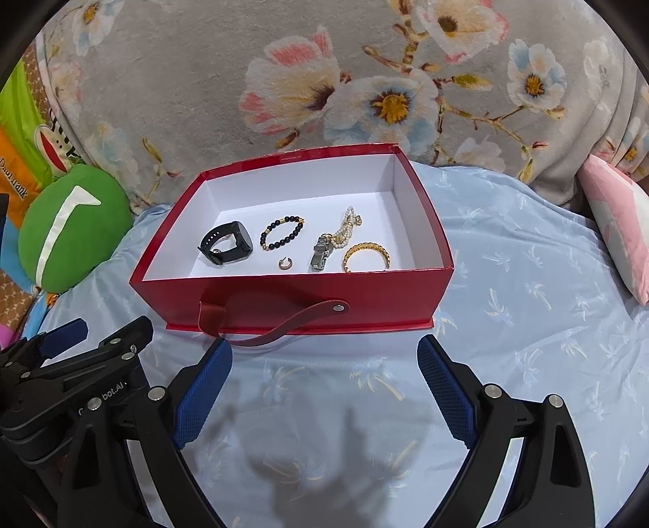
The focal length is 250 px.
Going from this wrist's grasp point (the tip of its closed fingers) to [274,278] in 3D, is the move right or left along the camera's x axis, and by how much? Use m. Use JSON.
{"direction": "left", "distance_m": 0.042}

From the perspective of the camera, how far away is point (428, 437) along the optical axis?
0.554ft

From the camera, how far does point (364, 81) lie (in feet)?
1.055

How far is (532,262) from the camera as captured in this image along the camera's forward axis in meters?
0.297

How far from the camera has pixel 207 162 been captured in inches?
17.23

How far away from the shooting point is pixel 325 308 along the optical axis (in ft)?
0.716

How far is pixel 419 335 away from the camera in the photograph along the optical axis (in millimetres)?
244

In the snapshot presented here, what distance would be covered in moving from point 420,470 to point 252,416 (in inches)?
6.10

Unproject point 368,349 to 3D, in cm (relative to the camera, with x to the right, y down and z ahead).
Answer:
(4.2, 7.6, 23.8)

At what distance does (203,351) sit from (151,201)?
46.3cm

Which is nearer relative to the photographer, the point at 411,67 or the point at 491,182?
the point at 411,67

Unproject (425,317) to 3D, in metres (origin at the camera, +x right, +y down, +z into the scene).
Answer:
(0.101, 0.045, 0.239)

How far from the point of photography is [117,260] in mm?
395

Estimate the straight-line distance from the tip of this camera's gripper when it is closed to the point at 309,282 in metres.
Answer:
0.074

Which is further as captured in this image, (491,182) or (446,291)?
(491,182)

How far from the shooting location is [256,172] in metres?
0.373

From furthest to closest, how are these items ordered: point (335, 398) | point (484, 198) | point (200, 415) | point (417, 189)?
1. point (484, 198)
2. point (417, 189)
3. point (335, 398)
4. point (200, 415)

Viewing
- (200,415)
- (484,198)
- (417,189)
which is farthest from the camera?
(484,198)

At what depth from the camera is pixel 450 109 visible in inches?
13.60

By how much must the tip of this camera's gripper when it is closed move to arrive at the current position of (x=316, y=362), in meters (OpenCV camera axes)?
(-0.011, 0.050, 0.103)

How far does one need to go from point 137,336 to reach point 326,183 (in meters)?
0.348

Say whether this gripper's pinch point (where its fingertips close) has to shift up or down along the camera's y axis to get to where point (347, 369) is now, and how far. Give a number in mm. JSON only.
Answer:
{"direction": "down", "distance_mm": 54}

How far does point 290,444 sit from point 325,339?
112 mm

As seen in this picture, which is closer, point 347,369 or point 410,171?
point 347,369

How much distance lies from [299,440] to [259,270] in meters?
0.215

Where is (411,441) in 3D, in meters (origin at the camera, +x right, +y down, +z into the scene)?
(0.072, 0.142, 0.169)

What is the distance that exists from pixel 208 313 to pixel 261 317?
2.09 inches
